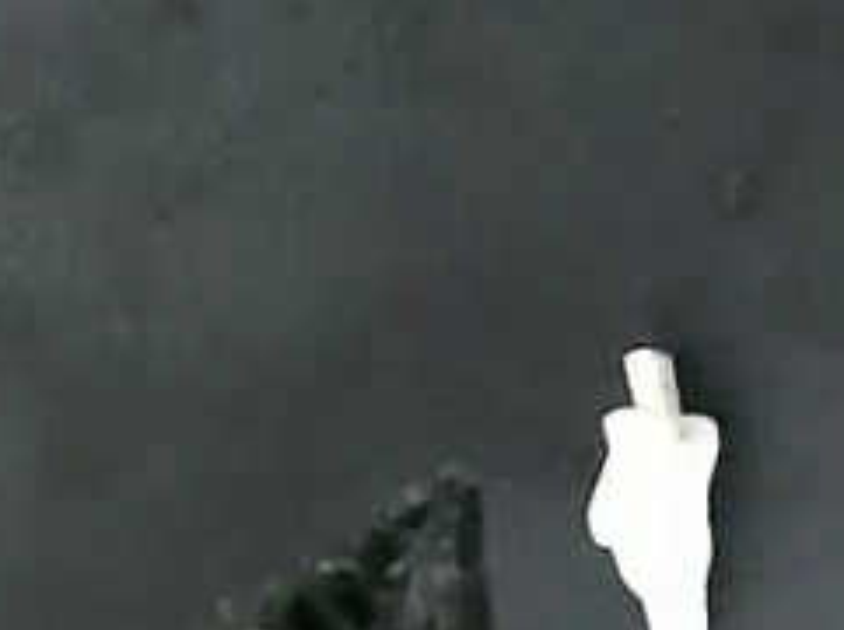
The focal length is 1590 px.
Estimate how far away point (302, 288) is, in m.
0.214
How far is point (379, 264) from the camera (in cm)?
21.3
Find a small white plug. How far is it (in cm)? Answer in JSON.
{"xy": [656, 488], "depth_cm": 21.3}
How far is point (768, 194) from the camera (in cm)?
21.2
